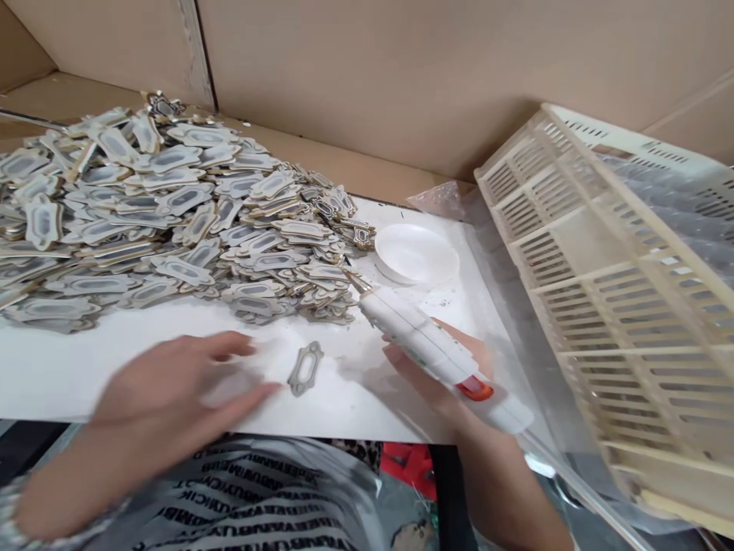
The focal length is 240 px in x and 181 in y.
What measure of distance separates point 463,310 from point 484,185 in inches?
11.46

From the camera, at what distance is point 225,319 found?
0.225 m

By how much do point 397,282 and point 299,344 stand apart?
16.2 centimetres

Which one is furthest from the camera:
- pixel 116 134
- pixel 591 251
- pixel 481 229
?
pixel 481 229

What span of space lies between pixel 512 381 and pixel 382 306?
27.2cm

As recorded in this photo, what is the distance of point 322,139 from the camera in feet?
1.501

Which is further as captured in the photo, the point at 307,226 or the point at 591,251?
the point at 591,251

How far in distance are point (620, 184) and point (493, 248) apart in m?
0.191

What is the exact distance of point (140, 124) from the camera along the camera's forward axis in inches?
7.22

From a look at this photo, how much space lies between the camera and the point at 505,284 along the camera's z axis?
0.395m

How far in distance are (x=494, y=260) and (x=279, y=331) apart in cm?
36.2

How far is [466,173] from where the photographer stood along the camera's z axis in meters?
0.520

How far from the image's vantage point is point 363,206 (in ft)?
1.301

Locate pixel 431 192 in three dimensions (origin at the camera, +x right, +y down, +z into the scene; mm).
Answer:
(111, -196, 441)

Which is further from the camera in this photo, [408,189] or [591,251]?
[408,189]

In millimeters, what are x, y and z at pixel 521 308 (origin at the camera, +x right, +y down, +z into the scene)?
(217, 61, 373)

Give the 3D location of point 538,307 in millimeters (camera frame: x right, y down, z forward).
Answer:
(200, 50, 311)

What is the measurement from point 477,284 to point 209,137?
40.1cm

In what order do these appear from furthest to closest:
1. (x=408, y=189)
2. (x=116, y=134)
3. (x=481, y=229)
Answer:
(x=408, y=189) > (x=481, y=229) > (x=116, y=134)

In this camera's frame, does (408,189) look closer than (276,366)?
No

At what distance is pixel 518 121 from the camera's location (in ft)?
1.414

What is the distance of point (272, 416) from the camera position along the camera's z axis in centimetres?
20.0

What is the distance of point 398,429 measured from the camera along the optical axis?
230mm
